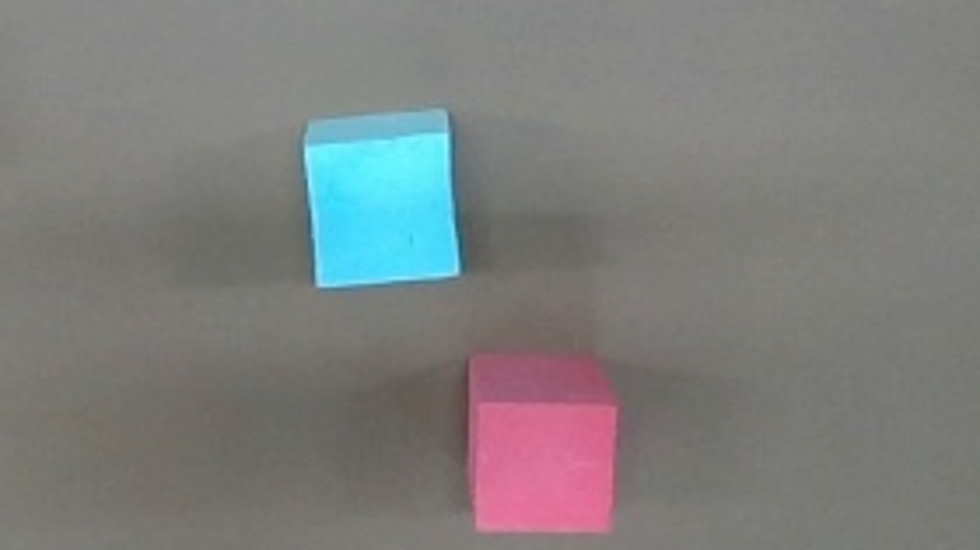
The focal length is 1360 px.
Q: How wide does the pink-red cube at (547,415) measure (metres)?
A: 0.060
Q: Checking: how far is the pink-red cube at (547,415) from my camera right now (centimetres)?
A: 56.3
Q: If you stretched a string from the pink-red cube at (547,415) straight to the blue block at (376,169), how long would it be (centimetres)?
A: 12.6
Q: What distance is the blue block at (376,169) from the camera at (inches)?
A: 21.3
